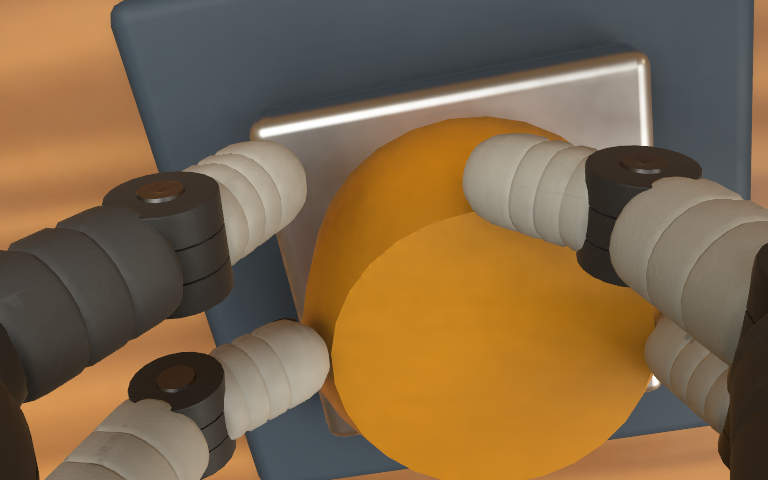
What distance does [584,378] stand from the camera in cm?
14.3

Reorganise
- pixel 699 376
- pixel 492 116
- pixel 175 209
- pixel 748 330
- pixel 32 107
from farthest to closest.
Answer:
pixel 32 107
pixel 492 116
pixel 699 376
pixel 175 209
pixel 748 330

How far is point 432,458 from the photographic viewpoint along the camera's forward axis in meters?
0.151

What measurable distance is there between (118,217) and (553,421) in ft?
0.311

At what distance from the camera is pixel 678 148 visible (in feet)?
0.594

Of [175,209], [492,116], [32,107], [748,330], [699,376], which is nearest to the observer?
[748,330]

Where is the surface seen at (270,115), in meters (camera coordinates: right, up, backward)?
(-0.026, 0.028, -0.165)

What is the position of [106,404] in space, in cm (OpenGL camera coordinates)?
(-8.2, -4.9, -21.7)

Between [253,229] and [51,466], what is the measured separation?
15.9 centimetres

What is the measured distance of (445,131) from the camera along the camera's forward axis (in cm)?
15.3

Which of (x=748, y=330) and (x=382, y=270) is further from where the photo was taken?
(x=382, y=270)

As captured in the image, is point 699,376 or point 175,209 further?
point 699,376

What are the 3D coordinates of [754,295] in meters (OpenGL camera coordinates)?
(0.040, -0.006, -0.080)

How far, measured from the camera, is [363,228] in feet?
0.452

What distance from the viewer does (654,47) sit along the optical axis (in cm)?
17.1

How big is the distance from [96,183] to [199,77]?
0.135ft

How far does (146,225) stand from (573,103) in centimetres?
10.0

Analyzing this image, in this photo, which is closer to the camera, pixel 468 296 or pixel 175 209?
pixel 175 209

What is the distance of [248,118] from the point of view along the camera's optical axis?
179 millimetres

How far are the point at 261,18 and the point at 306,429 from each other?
0.385 ft

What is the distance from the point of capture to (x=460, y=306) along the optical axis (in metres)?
0.137

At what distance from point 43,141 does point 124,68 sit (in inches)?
1.16

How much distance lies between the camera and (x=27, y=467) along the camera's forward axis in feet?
0.215
